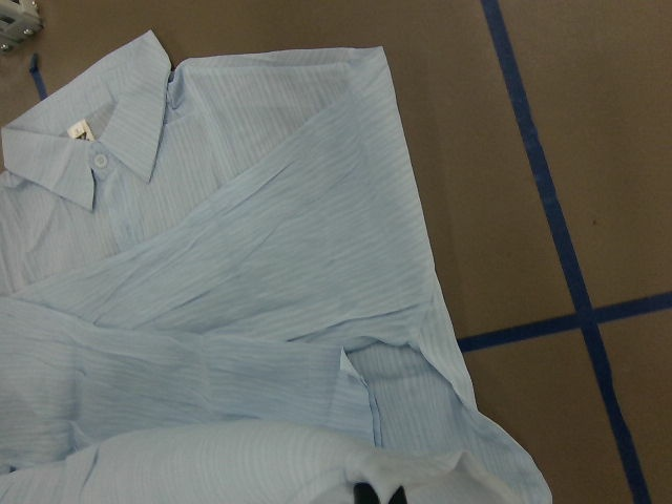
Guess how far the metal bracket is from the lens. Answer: Approx. 440 mm
